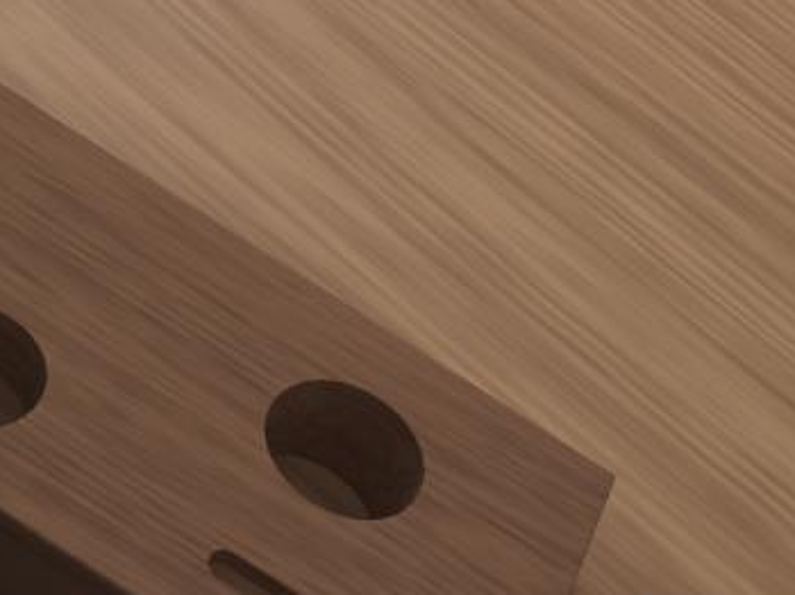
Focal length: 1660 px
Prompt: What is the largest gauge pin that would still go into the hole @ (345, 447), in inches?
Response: 1.6

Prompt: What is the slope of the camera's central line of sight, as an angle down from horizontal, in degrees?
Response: 40

